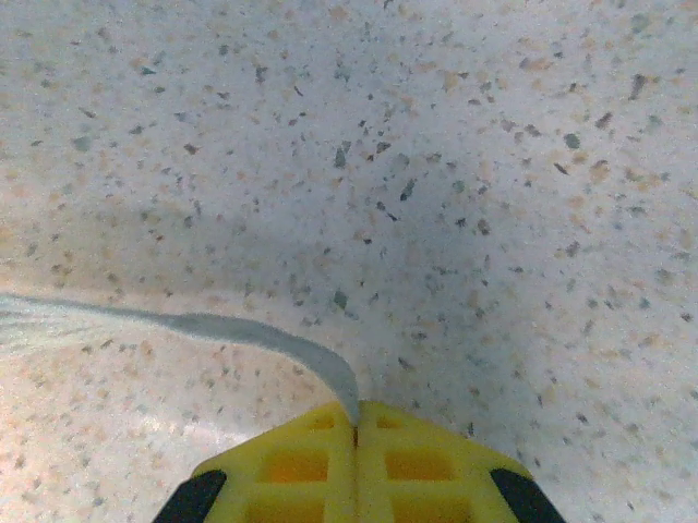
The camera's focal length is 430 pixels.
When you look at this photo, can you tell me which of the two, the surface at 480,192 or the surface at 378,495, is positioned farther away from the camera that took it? The surface at 480,192 sits farther back.
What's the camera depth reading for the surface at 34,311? The surface at 34,311 sits about 107 millimeters away.
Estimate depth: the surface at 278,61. Its depth is about 93 millimeters.
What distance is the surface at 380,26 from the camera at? I'd estimate 89 millimeters.
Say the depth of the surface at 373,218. Around 94 millimeters.
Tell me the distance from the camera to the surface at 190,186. 99 millimeters, roughly.
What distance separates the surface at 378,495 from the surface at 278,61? Close to 86 millimeters.
